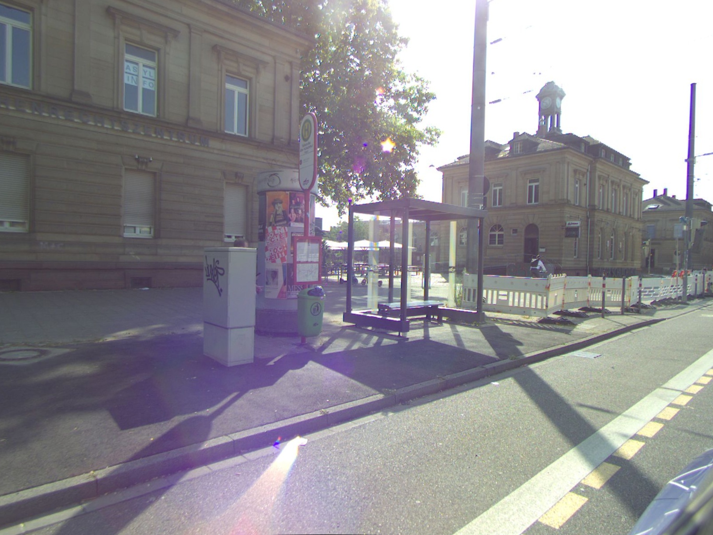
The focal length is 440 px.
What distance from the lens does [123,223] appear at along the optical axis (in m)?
13.6

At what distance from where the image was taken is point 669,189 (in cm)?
7711

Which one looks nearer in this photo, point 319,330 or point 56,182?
point 319,330

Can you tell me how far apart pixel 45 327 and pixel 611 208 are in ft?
148

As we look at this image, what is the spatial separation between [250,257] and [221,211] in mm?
10734

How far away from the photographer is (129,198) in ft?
45.1

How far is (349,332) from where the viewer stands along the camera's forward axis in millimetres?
8115

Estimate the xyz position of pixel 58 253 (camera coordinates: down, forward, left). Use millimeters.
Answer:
(-375, 12193, 8574)

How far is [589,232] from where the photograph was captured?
4043 centimetres

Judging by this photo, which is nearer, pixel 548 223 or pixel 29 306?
pixel 29 306

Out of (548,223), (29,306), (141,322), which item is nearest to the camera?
(141,322)

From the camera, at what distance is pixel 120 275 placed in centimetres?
1330

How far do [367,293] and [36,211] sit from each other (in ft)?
34.6

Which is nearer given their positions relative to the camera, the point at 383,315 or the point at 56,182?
the point at 383,315

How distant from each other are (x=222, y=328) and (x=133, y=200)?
1026cm

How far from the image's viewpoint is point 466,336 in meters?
8.32

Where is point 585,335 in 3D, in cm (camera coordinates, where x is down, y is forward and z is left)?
(133, 947, -470)

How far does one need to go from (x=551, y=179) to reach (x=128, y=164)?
112ft

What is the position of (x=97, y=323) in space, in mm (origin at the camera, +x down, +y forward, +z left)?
(986, 7899, 4789)

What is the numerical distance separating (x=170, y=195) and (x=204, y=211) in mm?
1289

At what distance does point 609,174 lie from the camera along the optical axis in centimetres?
4141

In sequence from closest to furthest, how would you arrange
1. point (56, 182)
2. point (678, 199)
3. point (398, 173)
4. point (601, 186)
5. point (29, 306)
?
1. point (29, 306)
2. point (56, 182)
3. point (398, 173)
4. point (601, 186)
5. point (678, 199)

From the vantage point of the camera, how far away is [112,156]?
42.8 feet
